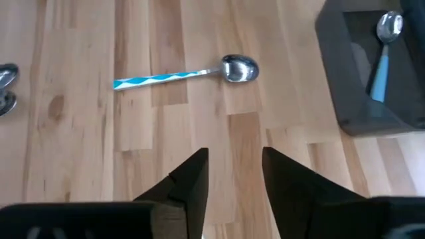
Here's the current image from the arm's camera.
From the camera's point of view, which is nearer: the spot at (192, 216) or the spot at (13, 97)? Reply in plain English. -> The nearer one is the spot at (192, 216).
If I'm looking through this camera, how far away is the blue-and-white patterned handle at (182, 75)? Reply in plain English. -> Approximately 26.1cm.
How far is the spot at (255, 209) from me, looking through this camera? Reply in plain English. -> Roughly 23.6cm from the viewpoint.
Depth reading at the spot at (23, 108)? Reply in plain English. -> Somewhere near 24.8cm.
Depth reading at the spot at (322, 41)? Reply in plain English. -> 27.8cm or so.
Does the spot at (4, 124) fall at a range of less than 50cm from the camera? True or false? -> True.
Measure how far the blue-and-white patterned handle at (182, 75) and the spot at (192, 216) are from each other. Reply in plain English. -> The distance is about 21.5cm.
